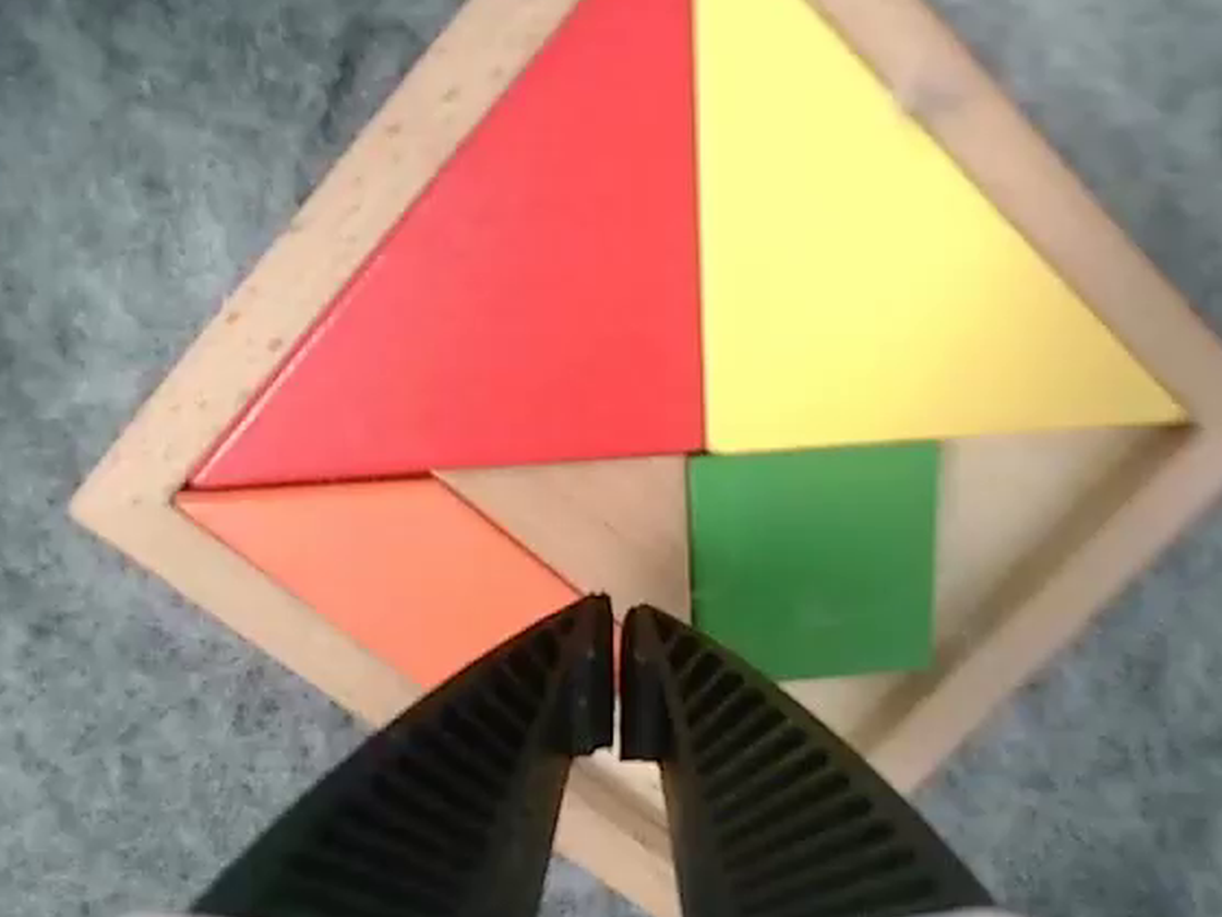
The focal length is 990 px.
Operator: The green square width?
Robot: 0.035 meters
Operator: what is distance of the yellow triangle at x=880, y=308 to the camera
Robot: 0.135 meters
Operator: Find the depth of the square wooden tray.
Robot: 0.154 meters
